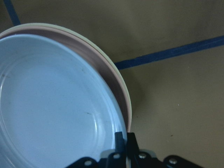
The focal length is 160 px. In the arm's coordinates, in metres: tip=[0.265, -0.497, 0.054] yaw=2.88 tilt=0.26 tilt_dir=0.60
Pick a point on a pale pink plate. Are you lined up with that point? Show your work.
Pale pink plate: at (91, 49)
Going straight down, the gripper lands at: (127, 128)
Error right in the image ≈ -0.036 m
Error up in the image ≈ 0.090 m
Image right, in the arm's axes = (cos(yaw), sin(yaw)) = (cos(2.88), sin(2.88)) = (-0.966, 0.259)
Image up, in the arm's axes = (-sin(yaw), cos(yaw)) = (-0.259, -0.966)
Move = error right × image right + error up × image up = -0.036 × (-0.966, 0.259) + 0.090 × (-0.259, -0.966) = (0.011, -0.096) m
New position = tip + move = (0.265, -0.497) + (0.011, -0.096) = (0.276, -0.593) m
Distance to move = √(0.011² + (-0.096)²) = 0.097 m
Lined up (within 0.02 m)? 0.097 ≥ 0.02, so no
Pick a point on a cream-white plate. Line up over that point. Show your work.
Cream-white plate: at (45, 24)
Going straight down, the gripper lands at: (127, 128)
Error right in the image ≈ -0.081 m
Error up in the image ≈ 0.114 m
Image right, in the arm's axes = (cos(yaw), sin(yaw)) = (cos(2.88), sin(2.88)) = (-0.966, 0.259)
Image up, in the arm's axes = (-sin(yaw), cos(yaw)) = (-0.259, -0.966)
Move = error right × image right + error up × image up = -0.081 × (-0.966, 0.259) + 0.114 × (-0.259, -0.966) = (0.049, -0.131) m
New position = tip + move = (0.265, -0.497) + (0.049, -0.131) = (0.314, -0.628) m
Distance to move = √(0.049² + (-0.131)²) = 0.140 m
Lined up before the move (within 0.02 m)? 0.140 ≥ 0.02, so no
